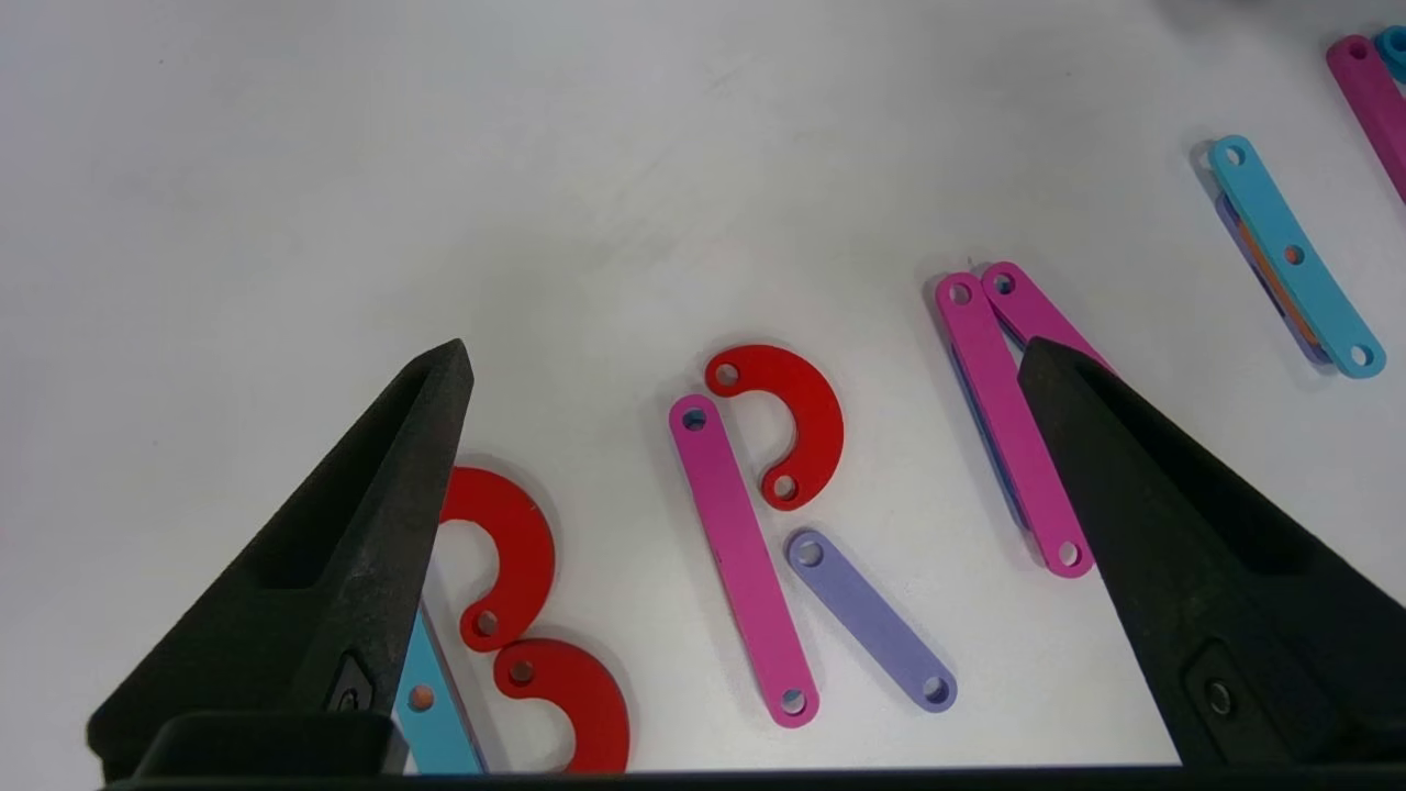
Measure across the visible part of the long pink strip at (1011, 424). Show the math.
Physical size ≈ 13.0 cm
Endpoints: (951, 275), (1072, 577)
Size in pixels = √((1072 - 951)² + (577 - 275)²) = 325 px
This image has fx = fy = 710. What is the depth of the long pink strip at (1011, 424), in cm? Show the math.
Depth = focal length · physical size / size in pixels = 710 · 13.0 / 325 = 28.4 cm
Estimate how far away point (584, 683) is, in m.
0.263
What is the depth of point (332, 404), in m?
0.280
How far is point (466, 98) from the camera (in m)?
0.305
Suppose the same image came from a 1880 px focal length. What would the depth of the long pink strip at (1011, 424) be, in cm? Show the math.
Depth = focal length · physical size / size in pixels = 1880 · 13.0 / 325 = 75.2 cm
